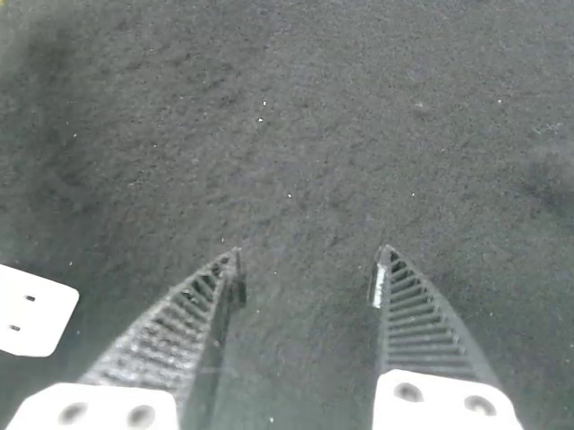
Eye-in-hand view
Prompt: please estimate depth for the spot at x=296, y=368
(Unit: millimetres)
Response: I'd say 166 mm.

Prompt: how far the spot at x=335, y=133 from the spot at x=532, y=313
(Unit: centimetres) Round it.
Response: Roughly 12 cm in a straight line.

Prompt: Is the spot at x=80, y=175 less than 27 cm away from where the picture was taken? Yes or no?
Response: yes

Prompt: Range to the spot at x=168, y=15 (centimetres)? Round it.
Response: Approximately 24 cm.

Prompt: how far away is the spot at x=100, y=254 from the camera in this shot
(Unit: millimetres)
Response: It's about 189 mm away.

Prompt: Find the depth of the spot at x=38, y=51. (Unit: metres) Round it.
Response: 0.23 m from the camera.

